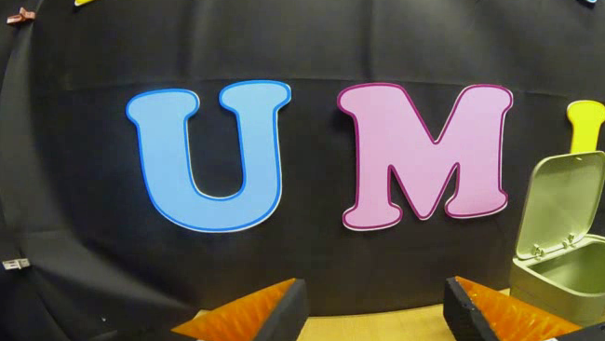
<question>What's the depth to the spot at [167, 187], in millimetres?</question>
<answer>500 millimetres</answer>
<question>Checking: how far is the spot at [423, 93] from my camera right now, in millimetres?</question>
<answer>435 millimetres</answer>
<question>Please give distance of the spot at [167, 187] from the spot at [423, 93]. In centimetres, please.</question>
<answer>47.8 centimetres</answer>
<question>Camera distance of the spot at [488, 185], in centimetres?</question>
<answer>46.7 centimetres</answer>
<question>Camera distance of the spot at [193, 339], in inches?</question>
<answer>3.1 inches</answer>
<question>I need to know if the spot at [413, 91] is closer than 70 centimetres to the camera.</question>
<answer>yes</answer>
